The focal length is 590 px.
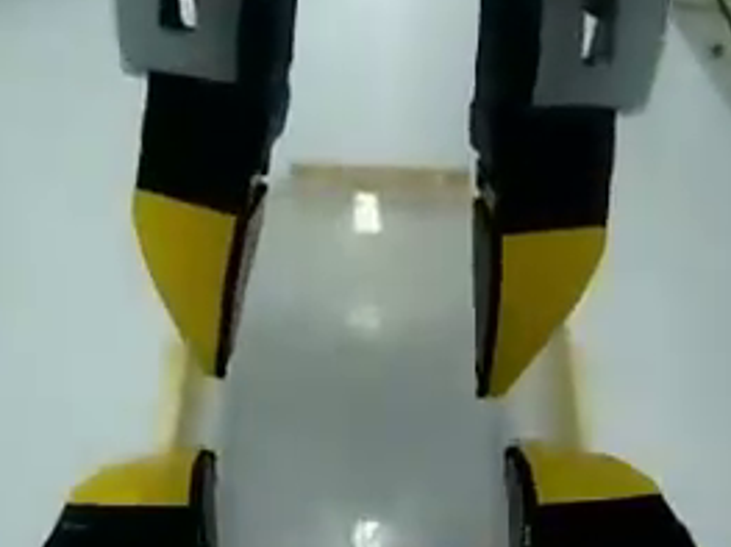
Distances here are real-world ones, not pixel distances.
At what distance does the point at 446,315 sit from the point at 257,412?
3.51 inches

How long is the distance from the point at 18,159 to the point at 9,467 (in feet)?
0.60

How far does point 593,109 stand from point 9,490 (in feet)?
0.80

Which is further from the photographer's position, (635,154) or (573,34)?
(635,154)

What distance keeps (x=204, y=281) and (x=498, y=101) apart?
6.6 centimetres

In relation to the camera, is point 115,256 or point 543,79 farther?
point 115,256

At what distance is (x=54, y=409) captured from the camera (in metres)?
0.22

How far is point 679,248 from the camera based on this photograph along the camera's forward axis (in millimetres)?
272

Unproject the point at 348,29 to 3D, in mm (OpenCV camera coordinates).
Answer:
(-11, -160, 365)

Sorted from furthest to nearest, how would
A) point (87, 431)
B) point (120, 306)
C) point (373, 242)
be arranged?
point (373, 242)
point (120, 306)
point (87, 431)

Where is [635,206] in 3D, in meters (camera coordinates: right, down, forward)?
(0.142, -0.031, 0.286)

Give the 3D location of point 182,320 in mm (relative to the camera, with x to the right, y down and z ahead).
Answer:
(-38, 11, 119)

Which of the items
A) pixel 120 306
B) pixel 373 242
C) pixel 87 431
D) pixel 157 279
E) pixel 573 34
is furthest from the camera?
pixel 373 242

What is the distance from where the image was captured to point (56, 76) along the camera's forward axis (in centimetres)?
33.7

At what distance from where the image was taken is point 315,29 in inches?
14.33

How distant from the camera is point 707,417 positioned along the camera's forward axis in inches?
8.77

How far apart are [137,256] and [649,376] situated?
0.781 feet

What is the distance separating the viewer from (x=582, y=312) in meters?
0.25

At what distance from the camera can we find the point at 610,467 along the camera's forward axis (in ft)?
0.30

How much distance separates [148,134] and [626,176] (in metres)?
0.27

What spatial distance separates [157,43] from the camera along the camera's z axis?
0.298 feet

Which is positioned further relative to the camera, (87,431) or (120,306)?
(120,306)

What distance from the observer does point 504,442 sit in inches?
8.68
